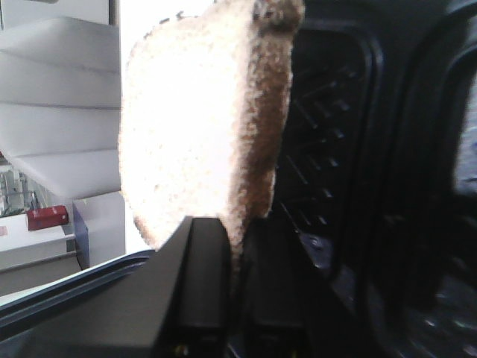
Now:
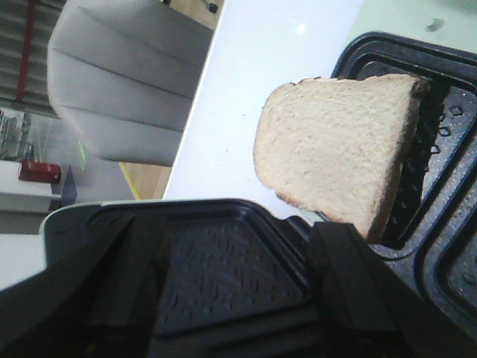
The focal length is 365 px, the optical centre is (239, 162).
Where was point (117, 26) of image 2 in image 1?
[43, 58]
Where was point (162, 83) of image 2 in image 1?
[113, 102]
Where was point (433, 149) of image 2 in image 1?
[338, 134]
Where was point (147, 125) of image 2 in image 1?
[112, 150]
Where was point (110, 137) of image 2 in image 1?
[75, 175]
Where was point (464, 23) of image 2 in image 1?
out of view
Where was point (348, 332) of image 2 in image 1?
on the gripper
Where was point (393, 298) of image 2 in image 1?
on the gripper
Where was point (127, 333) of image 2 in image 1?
on the gripper
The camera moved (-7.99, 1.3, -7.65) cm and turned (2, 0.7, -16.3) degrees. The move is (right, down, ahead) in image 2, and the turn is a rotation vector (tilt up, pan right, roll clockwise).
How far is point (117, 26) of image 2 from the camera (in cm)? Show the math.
In image 1: (43, 58)
Lens distortion: small
With the camera's turn undone = (43, 58) rotated by (-2, -0.7, 16.3) degrees = (75, 20)
Shift in x = 75 − 117 = -42 px
Pixels from centre = 75 − 239 = -164 px
Depth = (focal length × move right − pixels from centre × move ahead) / shift = (365 × (-7.99) − (-164) × (-7.65)) / (-42) = (-2916.35 − 1254.6) / (-42) = -4170.95 / (-42) = 99.3 cm
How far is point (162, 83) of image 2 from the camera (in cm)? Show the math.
In image 1: (113, 102)
Lens distortion: small
With the camera's turn undone = (113, 102) rotated by (-2, -0.7, 16.3) degrees = (129, 81)
Shift in x = 129 − 162 = -33 px
Pixels from centre = 129 − 239 = -110 px
Depth = (focal length × move right − pixels from centre × move ahead) / shift = (365 × (-7.99) − (-110) × (-7.65)) / (-33) = (-2916.35 − 841.5) / (-33) = -3757.85 / (-33) = 113.9 cm
